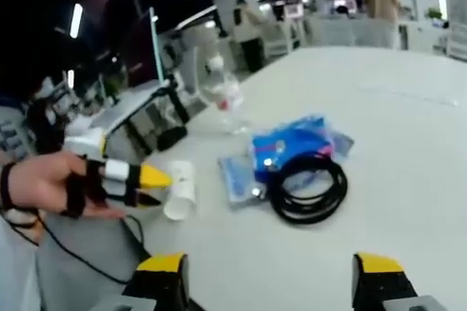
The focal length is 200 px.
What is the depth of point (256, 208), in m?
0.28
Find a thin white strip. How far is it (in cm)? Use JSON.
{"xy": [204, 12], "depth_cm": 327.9}
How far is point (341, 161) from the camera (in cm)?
30.3
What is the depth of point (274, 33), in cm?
252.2
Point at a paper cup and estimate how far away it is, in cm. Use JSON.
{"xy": [179, 206], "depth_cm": 28.7}
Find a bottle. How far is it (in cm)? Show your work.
Position in the image: (221, 84)
Edge pixels: (212, 101), (240, 88)
Size in the image = sqrt((240 - 212)^2 + (101 - 88)^2) = 31 px
True size: about 6.3 cm
Depth = focal length * true size / size in the image = 200 * 6.3 / 31 = 40.6 cm
